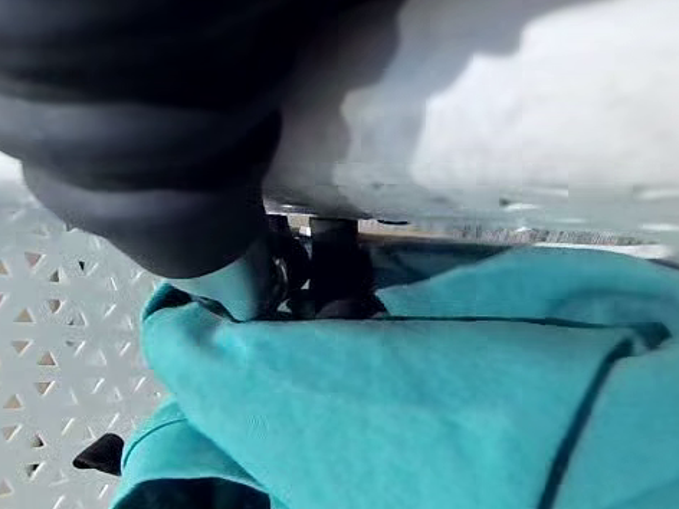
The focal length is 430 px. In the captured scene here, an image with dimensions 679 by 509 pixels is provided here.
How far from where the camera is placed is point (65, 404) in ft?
0.502

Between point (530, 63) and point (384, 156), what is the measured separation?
0.069 feet

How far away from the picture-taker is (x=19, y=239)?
0.126 metres

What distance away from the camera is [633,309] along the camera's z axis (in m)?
0.087

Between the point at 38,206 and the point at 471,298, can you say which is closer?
the point at 471,298

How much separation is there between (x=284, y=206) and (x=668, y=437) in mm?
81

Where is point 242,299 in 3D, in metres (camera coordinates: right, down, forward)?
(-0.020, 0.009, 0.089)

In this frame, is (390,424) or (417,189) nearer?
(417,189)

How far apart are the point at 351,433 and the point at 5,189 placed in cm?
11.2

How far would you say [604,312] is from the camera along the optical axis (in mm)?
87

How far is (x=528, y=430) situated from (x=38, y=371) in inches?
5.90

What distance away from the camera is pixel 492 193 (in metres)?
0.061

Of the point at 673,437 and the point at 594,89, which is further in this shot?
the point at 673,437

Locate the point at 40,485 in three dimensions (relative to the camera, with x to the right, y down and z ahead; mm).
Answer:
(-107, 83, 152)

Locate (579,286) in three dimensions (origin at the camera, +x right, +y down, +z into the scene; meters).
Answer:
(0.048, 0.006, 0.089)

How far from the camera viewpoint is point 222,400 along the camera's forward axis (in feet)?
0.306

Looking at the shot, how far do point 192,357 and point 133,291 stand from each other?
7.8 centimetres

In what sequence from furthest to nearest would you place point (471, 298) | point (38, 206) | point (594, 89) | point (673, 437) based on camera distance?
point (38, 206) → point (471, 298) → point (673, 437) → point (594, 89)

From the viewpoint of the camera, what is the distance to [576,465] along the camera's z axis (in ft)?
0.262

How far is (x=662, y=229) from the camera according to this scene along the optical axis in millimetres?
63

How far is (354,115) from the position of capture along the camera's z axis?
60 millimetres

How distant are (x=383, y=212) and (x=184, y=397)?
0.061 meters

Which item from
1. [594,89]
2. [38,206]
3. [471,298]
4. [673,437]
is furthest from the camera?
[38,206]
